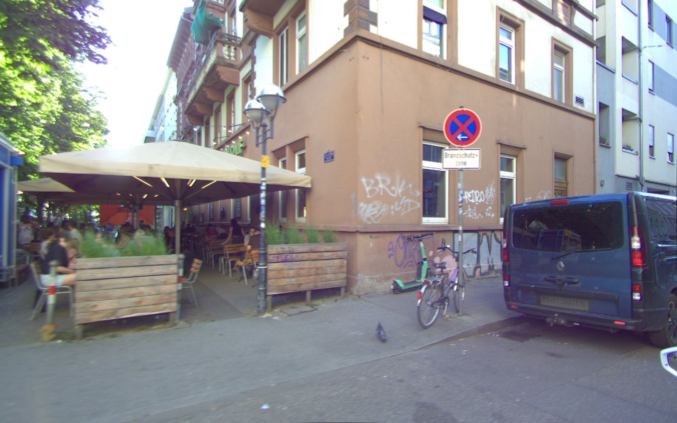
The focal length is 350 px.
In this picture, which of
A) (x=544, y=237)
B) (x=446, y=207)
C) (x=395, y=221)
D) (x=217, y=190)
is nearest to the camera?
(x=544, y=237)

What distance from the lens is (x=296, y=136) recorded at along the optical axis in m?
9.16

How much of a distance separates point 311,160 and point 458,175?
367 centimetres

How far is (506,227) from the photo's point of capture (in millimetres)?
5508

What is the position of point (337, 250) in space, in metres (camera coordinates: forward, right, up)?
(6.69, -0.07, -0.68)

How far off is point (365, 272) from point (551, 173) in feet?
25.5

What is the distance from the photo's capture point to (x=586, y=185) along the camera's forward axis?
12.4 metres

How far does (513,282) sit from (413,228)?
282 cm

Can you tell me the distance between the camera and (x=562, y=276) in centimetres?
472

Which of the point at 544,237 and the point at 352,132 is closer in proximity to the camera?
the point at 544,237

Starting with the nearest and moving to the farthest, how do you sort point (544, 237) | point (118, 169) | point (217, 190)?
1. point (544, 237)
2. point (118, 169)
3. point (217, 190)

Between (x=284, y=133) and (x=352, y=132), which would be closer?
(x=352, y=132)

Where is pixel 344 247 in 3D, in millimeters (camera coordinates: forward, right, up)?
(6757, 65, -633)

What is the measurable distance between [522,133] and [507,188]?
1612mm

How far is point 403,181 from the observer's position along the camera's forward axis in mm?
7583

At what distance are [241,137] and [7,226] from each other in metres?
7.55

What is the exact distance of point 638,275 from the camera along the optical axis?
4.01 m

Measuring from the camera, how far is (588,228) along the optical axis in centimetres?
488

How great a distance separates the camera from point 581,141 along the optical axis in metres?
12.3

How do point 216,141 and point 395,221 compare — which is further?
point 216,141

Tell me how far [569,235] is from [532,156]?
6.26 meters

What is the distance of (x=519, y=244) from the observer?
16.9 feet

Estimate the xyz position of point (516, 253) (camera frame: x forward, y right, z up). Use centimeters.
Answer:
(532, 268, -59)
